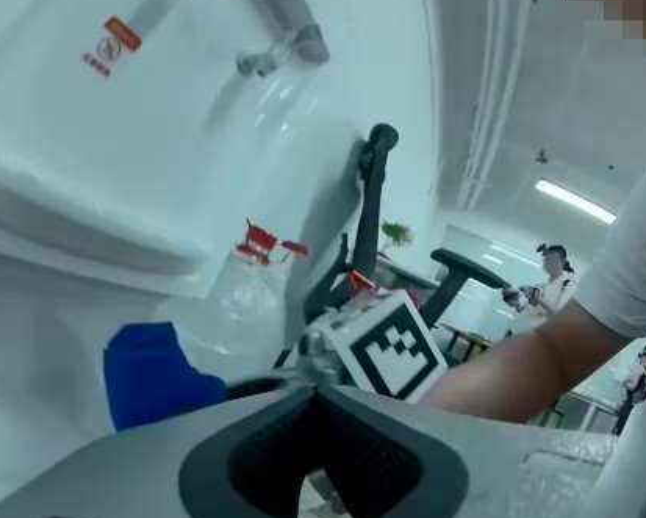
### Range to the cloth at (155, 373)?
12.3 centimeters

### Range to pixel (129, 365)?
11.6 centimeters

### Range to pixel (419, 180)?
213.7 centimeters

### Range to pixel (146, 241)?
14.8 centimeters

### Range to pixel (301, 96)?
26.5 centimeters

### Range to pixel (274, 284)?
42.6 centimeters

